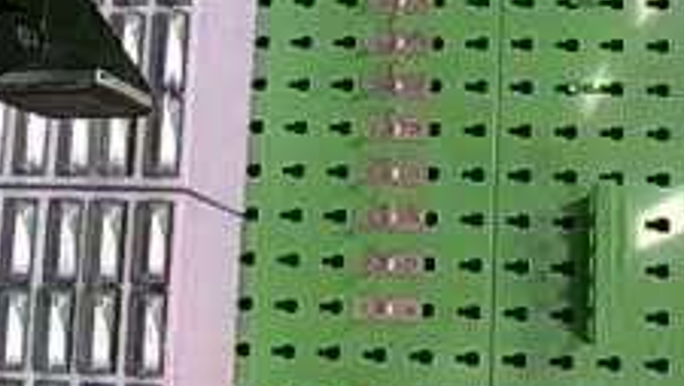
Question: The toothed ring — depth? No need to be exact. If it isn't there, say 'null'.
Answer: null

Question: Find the depth of the surface at <500, 317>. No need to be exact.
Answer: 67 cm

Question: I want to know how far the surface at <226, 83> is from the surface at <308, 153>. No need to be exact.
Answer: 11 cm

Question: Tell me how far into the scene the green ledge sits, measured from the camera. No need to be exact. If it isn't there, say 'null'.
Answer: 59 cm

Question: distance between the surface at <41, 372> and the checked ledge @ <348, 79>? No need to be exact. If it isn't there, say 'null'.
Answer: null

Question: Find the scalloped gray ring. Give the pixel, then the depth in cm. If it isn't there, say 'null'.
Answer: null

